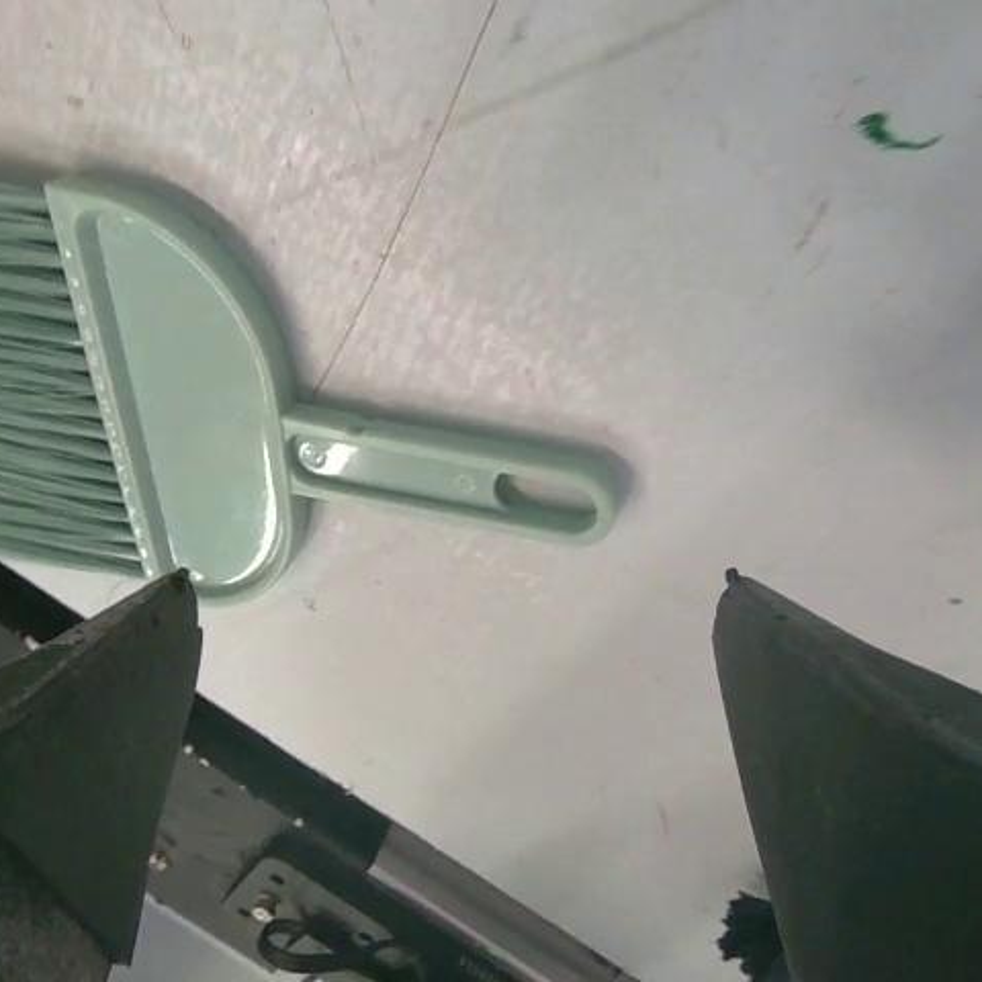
the handle actual length:
0.084 metres.
the handle depth:
0.209 metres.
depth at the green hand brush:
0.240 metres.
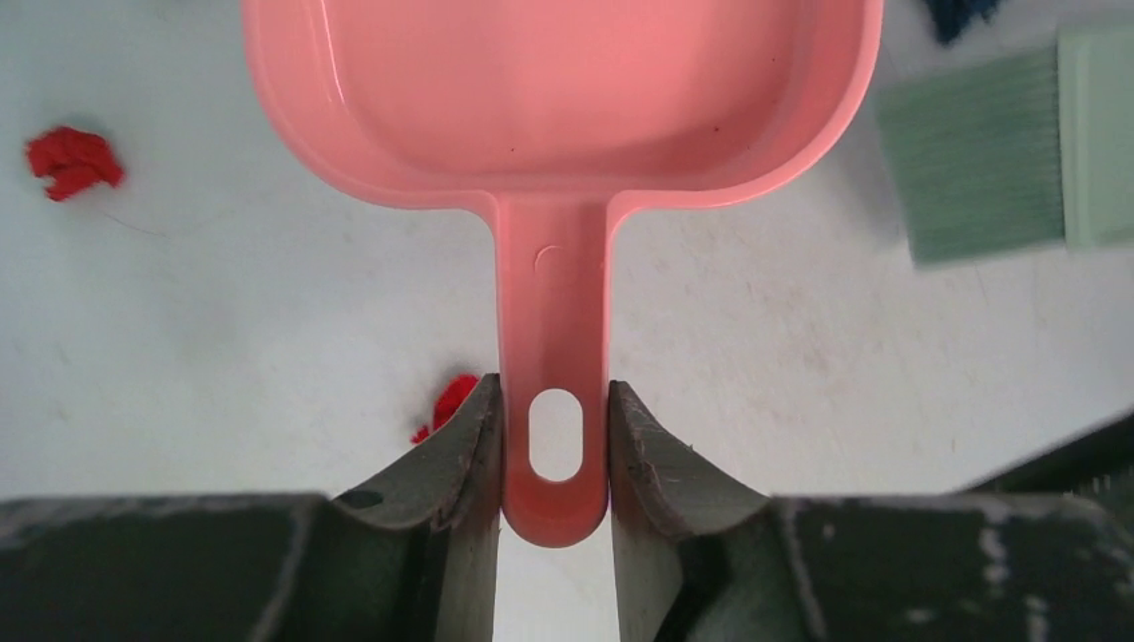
the green hand brush depth:
0.232 metres.
depth at the red scrap at x=72, y=159:
0.276 metres.
